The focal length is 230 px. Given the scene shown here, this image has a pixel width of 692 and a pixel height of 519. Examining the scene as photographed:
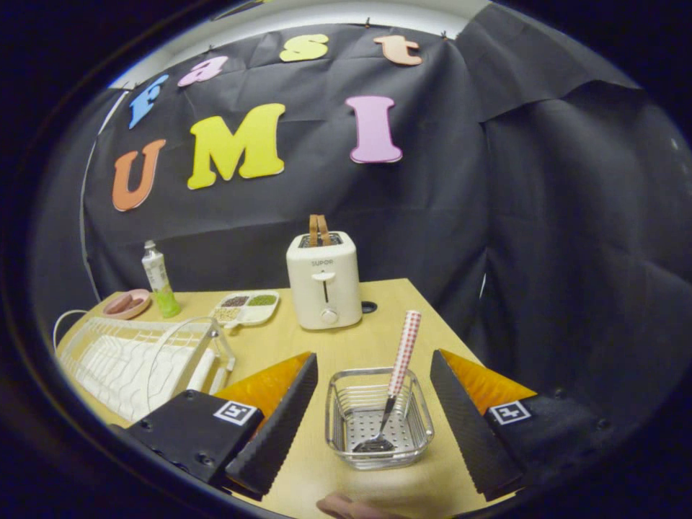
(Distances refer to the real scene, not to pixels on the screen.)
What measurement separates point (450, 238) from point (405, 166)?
1.093ft

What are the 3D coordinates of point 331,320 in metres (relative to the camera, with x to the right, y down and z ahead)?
(-0.028, 0.128, 0.417)

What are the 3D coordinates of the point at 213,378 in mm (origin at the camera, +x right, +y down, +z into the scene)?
(-223, 212, 275)

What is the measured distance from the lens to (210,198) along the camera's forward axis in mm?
652

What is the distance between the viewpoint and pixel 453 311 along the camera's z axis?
2.789 ft

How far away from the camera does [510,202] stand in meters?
0.593

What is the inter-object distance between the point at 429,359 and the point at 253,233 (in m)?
0.634

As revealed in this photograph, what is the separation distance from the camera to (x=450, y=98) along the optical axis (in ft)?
2.037

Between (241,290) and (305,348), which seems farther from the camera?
(241,290)

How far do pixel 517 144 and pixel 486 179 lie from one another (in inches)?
8.83

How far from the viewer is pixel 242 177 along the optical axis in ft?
2.148

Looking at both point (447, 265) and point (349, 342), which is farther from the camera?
point (447, 265)

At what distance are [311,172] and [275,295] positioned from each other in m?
0.432

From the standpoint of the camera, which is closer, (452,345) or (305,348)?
(452,345)

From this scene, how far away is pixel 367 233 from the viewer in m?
0.742

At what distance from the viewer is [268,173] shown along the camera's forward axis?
2.175ft

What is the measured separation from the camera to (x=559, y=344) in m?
0.378
